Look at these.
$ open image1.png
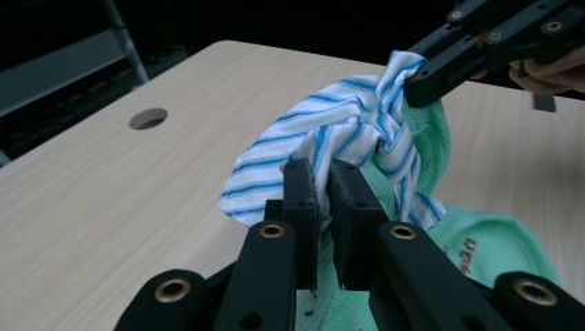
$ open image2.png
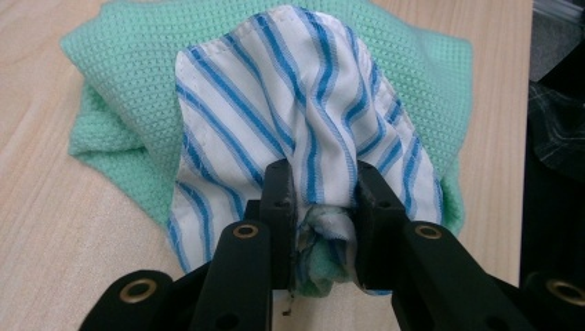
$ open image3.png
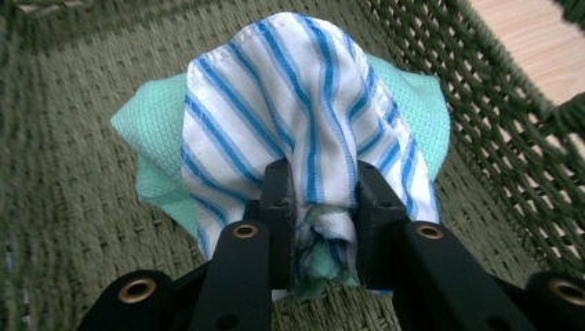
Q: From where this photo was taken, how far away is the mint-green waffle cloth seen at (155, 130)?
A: 10.6 cm
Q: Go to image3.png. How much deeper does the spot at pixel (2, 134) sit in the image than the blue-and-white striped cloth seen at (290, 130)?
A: 6.7 cm
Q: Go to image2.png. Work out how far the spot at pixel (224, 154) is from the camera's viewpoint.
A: 9.5 cm
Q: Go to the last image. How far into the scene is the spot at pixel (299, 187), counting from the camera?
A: 9.1 cm
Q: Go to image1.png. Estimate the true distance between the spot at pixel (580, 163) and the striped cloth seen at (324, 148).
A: 30.2 cm
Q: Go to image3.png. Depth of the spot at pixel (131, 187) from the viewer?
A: 19.0 cm
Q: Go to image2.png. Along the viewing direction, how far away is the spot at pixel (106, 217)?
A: 11.9 cm
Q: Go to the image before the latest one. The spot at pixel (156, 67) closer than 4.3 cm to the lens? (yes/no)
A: no
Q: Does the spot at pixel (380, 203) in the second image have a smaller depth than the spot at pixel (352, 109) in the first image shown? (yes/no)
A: yes
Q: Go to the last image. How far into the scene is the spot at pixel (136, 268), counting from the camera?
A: 17.3 cm
